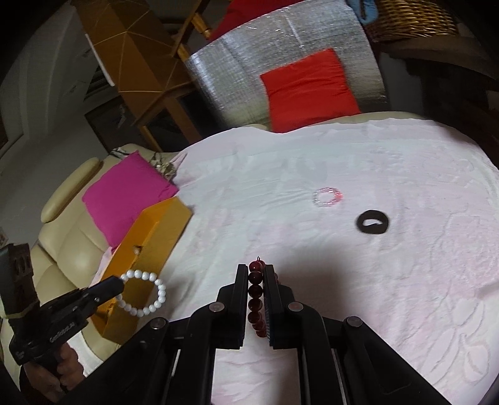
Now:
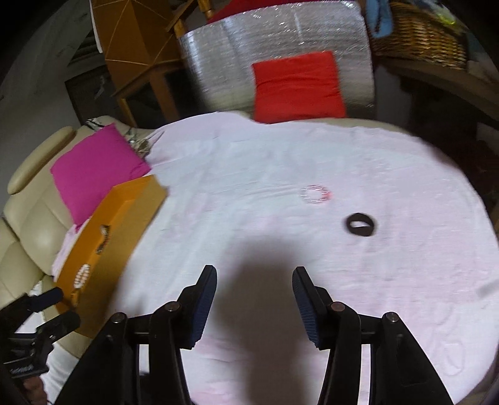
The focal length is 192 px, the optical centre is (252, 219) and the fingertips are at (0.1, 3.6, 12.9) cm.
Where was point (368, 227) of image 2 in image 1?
[380, 224]
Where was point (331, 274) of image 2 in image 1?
[340, 277]
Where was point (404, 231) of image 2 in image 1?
[419, 224]
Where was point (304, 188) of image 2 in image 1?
[316, 192]
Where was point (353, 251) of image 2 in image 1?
[364, 251]
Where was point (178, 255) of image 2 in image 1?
[201, 268]
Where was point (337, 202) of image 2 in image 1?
[348, 201]
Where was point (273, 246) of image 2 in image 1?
[286, 252]
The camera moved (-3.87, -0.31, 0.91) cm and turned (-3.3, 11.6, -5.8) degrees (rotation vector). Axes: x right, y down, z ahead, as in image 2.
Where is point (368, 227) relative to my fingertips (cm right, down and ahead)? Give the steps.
In image 1: (380, 224)
Lens distortion: too large to triangulate
Depth: about 22.8 cm
Right of the camera: about 15.9 cm
Down from the camera: about 1.1 cm
Offset = (right, down, depth) - fingertips = (15.9, 1.1, 22.8) - (0.1, 3.6, 12.9) = (15.8, -2.5, 9.9) cm
Between the fingers? no
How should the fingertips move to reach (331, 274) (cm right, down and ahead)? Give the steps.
In image 1: (340, 277)
Lens distortion: large, but it has little effect on this depth
Without the rotation = (340, 277) rotated by (3.3, -11.6, 5.8) degrees = (290, 268)
Disparity in x = 290 - 331 = -41 px
Pixels from centre = 290 - 252 = 38 px
Depth = (focal length * move right - pixels from centre * move ahead) / disparity = (192 * (-3.87) - 38 * 0.91) / (-41) = (-743.04 - 34.58) / (-41) = -777.62 / (-41) = 19.0 cm
Right of the camera: about 8.6 cm
Down from the camera: about 6.0 cm
Offset = (right, down, depth) - fingertips = (8.6, 6.0, 19.0) - (0.1, 3.6, 12.9) = (8.5, 2.4, 6.1) cm
Between the fingers? no
